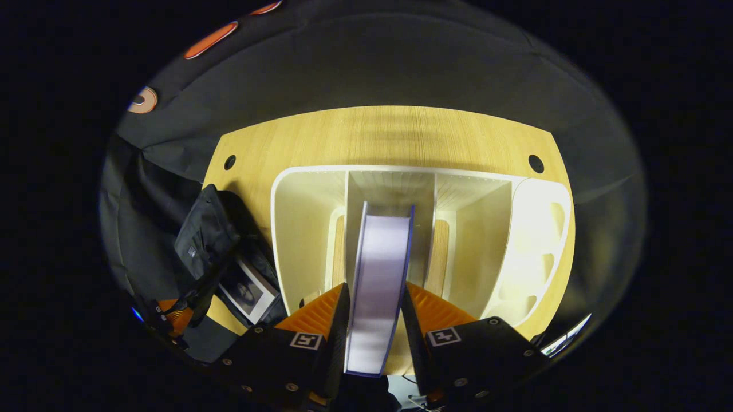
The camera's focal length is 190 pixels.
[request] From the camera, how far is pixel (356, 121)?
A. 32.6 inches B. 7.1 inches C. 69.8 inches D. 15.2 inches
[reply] D. 15.2 inches
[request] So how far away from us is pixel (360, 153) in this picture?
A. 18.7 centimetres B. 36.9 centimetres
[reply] B. 36.9 centimetres
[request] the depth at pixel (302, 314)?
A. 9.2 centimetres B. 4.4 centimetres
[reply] A. 9.2 centimetres
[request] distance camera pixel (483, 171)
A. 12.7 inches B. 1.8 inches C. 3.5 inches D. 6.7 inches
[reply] A. 12.7 inches
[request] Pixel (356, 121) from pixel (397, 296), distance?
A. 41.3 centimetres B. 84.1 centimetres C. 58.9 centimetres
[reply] A. 41.3 centimetres
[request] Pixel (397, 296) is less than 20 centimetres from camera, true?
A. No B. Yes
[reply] B. Yes
